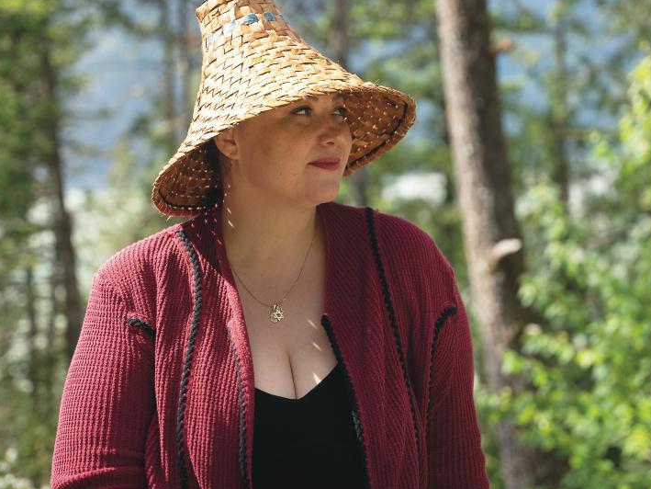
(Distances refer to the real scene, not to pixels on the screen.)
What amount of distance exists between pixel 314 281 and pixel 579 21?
44.2 ft

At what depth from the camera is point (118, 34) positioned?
14861 mm

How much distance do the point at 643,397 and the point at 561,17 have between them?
431 inches

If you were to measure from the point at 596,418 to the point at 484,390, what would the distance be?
842 mm

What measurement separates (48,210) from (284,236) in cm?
1129

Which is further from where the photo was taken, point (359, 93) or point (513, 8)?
point (513, 8)

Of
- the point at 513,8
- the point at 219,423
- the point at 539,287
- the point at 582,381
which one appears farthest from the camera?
the point at 513,8

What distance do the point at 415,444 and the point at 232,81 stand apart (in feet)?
2.78

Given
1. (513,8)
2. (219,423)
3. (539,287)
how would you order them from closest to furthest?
(219,423), (539,287), (513,8)

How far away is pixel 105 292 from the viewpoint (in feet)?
5.88

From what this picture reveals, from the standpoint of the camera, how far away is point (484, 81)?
16.6 ft

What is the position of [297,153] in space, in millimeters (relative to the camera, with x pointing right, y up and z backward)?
(-56, 186, -1747)

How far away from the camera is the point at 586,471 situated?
4.82m

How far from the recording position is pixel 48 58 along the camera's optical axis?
11.9 m

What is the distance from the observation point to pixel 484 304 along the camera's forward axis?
517 cm

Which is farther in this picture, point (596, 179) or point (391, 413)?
point (596, 179)

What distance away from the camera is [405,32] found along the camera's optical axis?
14022 mm

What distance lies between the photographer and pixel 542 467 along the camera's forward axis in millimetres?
5351

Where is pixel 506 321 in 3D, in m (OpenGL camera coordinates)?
(1.08, -0.46, -5.13)

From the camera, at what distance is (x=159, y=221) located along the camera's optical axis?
12.0 metres

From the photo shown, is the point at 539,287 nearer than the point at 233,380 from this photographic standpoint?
No

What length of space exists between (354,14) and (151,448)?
12.3m

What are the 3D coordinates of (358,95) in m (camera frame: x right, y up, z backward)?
(0.08, 0.34, -1.94)
